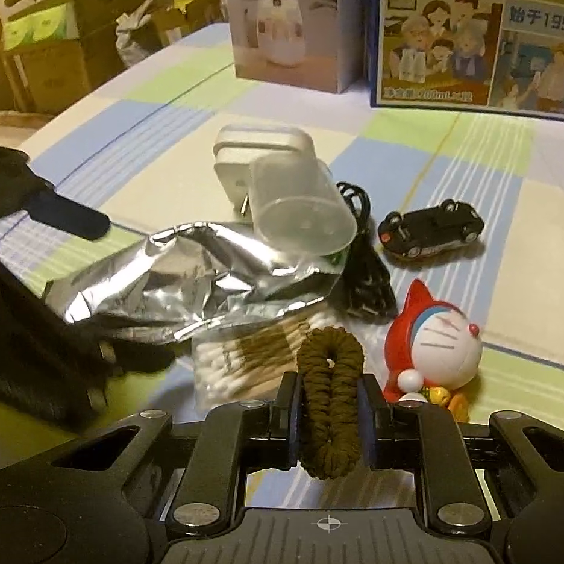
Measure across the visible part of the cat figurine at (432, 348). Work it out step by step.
Real size ≈ 4.3 cm
Edge pixels: (386, 339), (480, 359)
Size in pixels = √((480 − 386)² + (359 − 339)²) = 96 px
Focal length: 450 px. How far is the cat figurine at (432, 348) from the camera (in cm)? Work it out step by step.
Distance from the camera = focal length × real size / size in pixels = 450 × 4.3 / 96 = 20.2 cm
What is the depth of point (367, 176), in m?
0.337
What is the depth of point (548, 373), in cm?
21.6
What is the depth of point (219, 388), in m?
0.194
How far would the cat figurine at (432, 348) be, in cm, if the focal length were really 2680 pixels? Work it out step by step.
Distance from the camera = focal length × real size / size in pixels = 2680 × 4.3 / 96 = 120.0 cm
